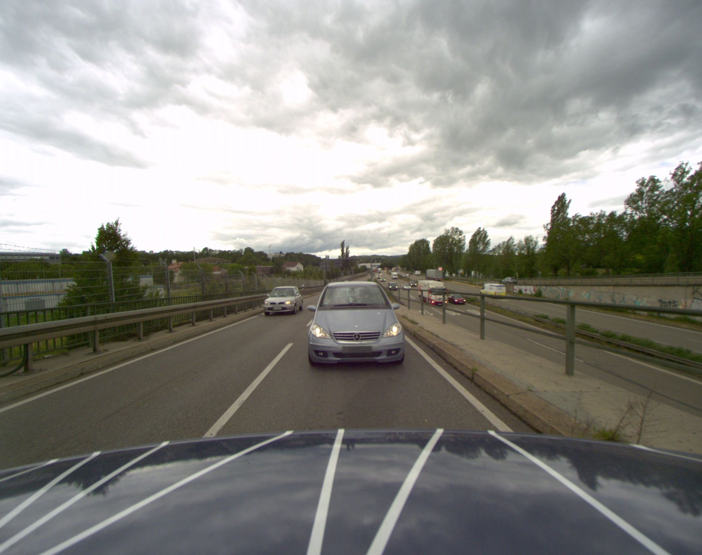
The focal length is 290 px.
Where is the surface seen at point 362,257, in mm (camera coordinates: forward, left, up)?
(69481, -2423, 4589)

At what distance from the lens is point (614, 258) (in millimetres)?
47778

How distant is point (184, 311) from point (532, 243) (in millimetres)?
90050

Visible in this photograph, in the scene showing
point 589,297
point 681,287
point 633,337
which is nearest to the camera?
point 633,337

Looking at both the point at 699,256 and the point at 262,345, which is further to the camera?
the point at 699,256

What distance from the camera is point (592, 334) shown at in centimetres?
2406

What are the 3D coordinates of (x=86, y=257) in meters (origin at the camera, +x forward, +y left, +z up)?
(9.90, 9.32, 0.71)

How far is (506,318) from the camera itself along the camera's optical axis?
3455cm

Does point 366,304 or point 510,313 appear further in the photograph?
point 510,313

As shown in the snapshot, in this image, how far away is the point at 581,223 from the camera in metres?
53.5

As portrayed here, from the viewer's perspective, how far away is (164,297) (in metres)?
9.81

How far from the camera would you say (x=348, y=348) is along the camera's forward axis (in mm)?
4876

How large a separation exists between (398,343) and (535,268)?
90.8 meters

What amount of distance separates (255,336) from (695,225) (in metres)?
57.1

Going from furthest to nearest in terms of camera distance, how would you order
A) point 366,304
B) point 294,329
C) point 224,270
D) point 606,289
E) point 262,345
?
point 606,289, point 224,270, point 294,329, point 262,345, point 366,304

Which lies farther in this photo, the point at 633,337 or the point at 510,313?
the point at 510,313

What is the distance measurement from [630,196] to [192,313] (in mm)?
64010

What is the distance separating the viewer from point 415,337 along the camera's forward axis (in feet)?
25.5

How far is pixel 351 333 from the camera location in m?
5.04

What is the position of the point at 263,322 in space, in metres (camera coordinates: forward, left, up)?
(12.43, 3.82, -1.97)

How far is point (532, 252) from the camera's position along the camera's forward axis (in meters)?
79.6

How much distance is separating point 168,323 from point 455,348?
8084 mm

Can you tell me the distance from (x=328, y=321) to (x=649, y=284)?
44.7 meters
